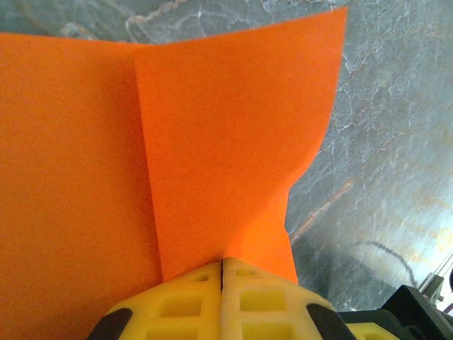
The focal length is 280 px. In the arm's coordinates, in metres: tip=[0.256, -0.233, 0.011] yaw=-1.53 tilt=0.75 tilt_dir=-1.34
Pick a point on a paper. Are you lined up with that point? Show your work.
Paper: pixel (212, 142)
Going straight down, the gripper lands at: (224, 272)
Gap right in the picture ≈ -0.005 m
Gap up in the picture ≈ 0.045 m
Picture right, in the arm's axes = (cos(yaw), sin(yaw)) = (cos(-1.53), sin(-1.53)) = (0.041, -0.999)
Picture up, in the arm's axes = (-sin(yaw), cos(yaw)) = (0.999, 0.041)
Move = gap right × picture right + gap up × picture up = -0.005 × (0.041, -0.999) + 0.045 × (0.999, 0.041) = (0.045, 0.007) m
New position = tip + move = (0.256, -0.233) + (0.045, 0.007) = (0.301, -0.226) m
Distance to move = √(0.045² + 0.007²) = 0.046 m
Lined up (within 0.02 m)? 0.046 ≥ 0.02, so no
